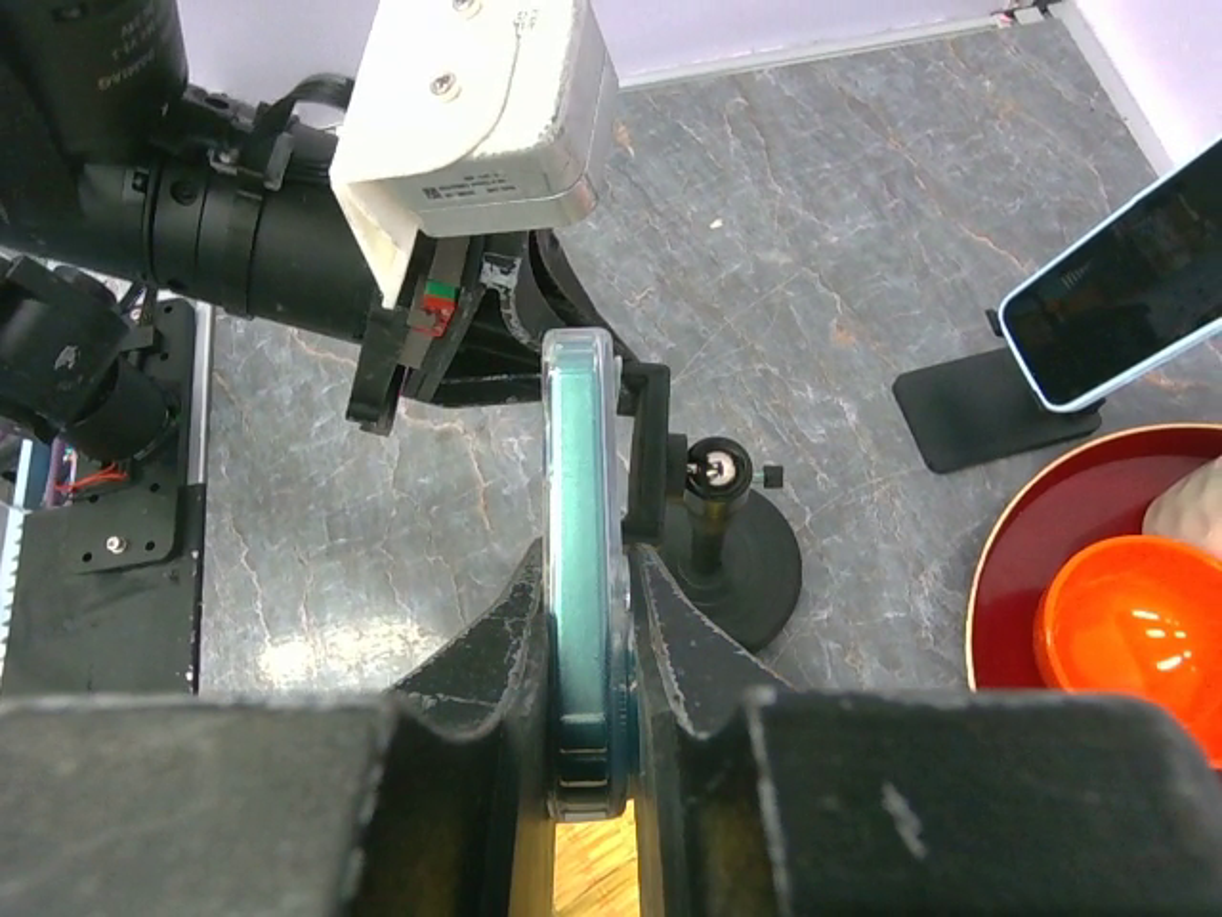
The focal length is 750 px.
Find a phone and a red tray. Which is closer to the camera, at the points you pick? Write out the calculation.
Phone: pixel (1131, 297), depth ≈ 36.3 cm
Red tray: pixel (1093, 495), depth ≈ 44.5 cm
Compare the depths: 36.3 < 44.5
Closer to the camera: phone
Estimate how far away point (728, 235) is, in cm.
54.4
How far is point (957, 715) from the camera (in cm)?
3.4
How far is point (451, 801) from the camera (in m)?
0.047
